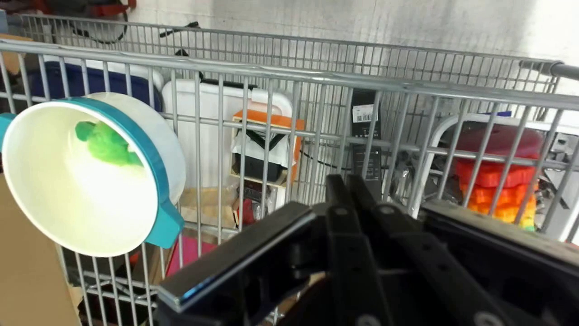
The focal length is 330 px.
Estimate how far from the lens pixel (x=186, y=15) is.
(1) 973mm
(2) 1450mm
1

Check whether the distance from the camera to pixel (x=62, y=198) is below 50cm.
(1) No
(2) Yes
2

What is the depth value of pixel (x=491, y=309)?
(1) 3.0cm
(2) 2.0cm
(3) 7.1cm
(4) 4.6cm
3

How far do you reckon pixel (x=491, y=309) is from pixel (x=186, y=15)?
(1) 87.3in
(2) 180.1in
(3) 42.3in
3

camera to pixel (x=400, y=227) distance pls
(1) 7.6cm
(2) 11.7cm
2

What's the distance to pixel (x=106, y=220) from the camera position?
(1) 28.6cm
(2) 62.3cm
1

